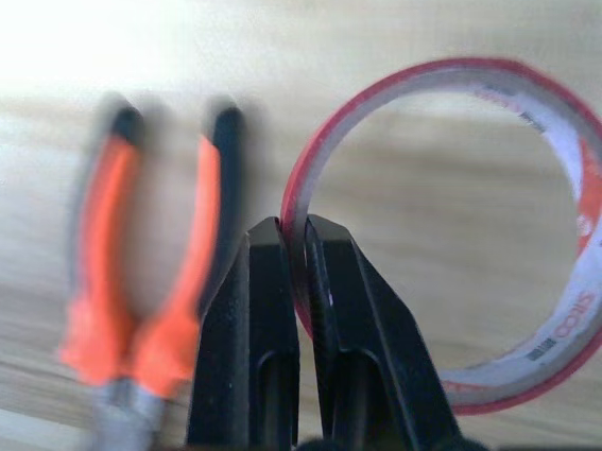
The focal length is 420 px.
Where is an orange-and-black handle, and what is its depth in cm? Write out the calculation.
Position in the image: (164, 333)
Opposite edges: (152, 393), (242, 119)
Size in pixels = √((242 - 152)² + (393 - 119)²) = 288 px
True size ≈ 10.3 cm
Depth = focal length × true size / size in pixels = 420 × 10.3 / 288 = 15.0 cm
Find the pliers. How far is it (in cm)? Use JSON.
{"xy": [136, 363], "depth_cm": 14.2}
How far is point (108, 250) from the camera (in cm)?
15.2
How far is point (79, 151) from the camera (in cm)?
17.8
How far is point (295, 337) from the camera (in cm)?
6.1
